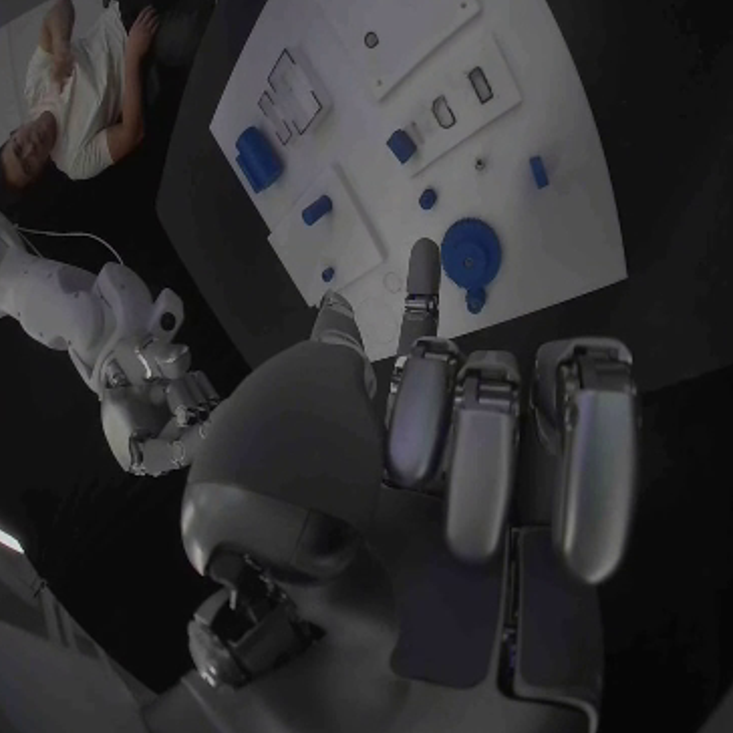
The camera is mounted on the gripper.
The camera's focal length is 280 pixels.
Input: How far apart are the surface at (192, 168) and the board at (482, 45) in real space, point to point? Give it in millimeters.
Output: 456
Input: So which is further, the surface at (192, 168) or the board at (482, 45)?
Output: surface at (192, 168)
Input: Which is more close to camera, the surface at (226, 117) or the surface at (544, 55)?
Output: surface at (544, 55)
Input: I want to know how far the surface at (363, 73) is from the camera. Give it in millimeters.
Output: 184
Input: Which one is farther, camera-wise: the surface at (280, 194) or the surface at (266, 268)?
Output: surface at (266, 268)
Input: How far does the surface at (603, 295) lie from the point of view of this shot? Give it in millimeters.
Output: 205
